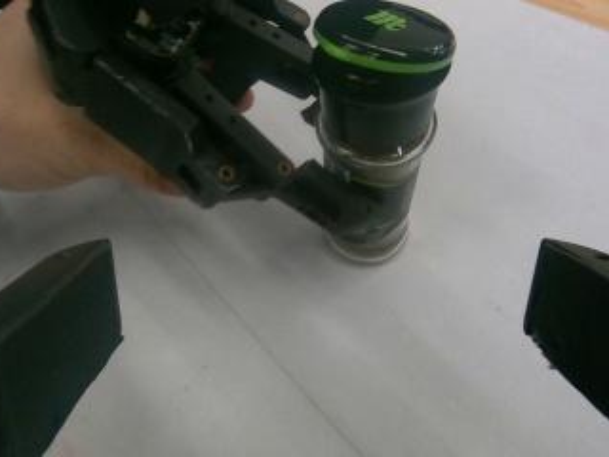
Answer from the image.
Q: Any upright jar in view? Answer yes or no.
A: yes
